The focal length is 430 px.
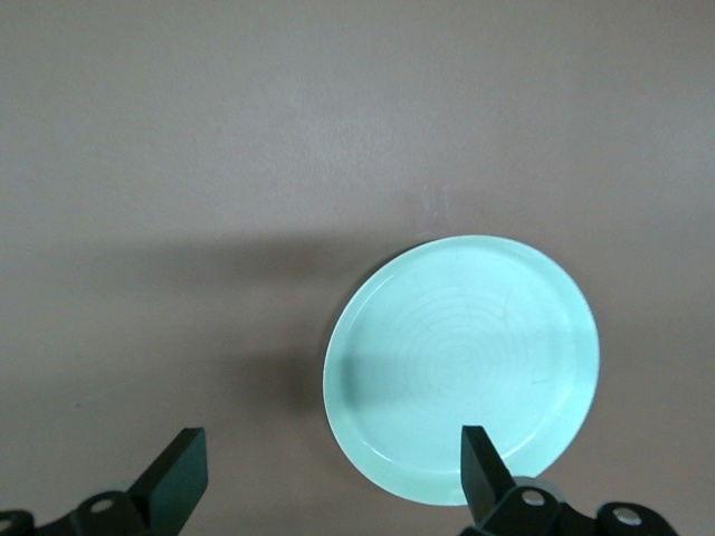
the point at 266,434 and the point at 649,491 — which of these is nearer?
the point at 266,434

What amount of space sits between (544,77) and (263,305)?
0.740 feet

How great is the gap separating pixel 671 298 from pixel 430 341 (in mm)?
179

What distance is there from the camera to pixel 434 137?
10.44 inches

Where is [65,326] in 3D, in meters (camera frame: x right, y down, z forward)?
(-0.177, 0.032, 0.256)

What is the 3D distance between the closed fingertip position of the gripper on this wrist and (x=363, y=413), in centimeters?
12.8

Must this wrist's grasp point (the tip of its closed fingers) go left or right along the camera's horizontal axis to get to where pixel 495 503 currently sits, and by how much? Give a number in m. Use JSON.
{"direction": "right", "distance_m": 0.045}

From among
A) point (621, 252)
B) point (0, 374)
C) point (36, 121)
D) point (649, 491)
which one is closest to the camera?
point (36, 121)

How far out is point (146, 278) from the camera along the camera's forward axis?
0.845ft

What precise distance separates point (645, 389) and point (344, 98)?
0.968 ft

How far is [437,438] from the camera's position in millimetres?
299

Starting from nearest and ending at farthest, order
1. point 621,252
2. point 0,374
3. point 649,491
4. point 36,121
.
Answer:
1. point 36,121
2. point 0,374
3. point 621,252
4. point 649,491

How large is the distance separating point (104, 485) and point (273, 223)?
0.659 ft

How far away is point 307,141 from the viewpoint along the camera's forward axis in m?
0.256

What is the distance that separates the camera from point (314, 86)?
0.251 meters

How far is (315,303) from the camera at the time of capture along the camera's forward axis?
0.273 metres

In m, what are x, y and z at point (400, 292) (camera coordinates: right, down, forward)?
(0.025, 0.012, 0.276)

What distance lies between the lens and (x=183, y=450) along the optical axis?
13.2 cm

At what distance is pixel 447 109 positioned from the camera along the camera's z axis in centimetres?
26.3

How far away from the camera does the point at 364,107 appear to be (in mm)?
257

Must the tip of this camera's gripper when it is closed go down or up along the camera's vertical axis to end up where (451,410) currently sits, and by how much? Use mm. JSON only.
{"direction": "down", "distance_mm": 32}

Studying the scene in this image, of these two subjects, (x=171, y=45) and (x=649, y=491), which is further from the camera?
(x=649, y=491)

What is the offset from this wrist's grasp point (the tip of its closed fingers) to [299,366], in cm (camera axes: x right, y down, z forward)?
(-2.9, -0.2, 11.5)

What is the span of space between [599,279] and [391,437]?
0.179 m

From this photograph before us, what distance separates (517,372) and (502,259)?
0.082m

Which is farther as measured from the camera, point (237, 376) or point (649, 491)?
point (649, 491)

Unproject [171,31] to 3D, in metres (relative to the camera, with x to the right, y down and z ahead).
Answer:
(-0.105, -0.133, 0.237)
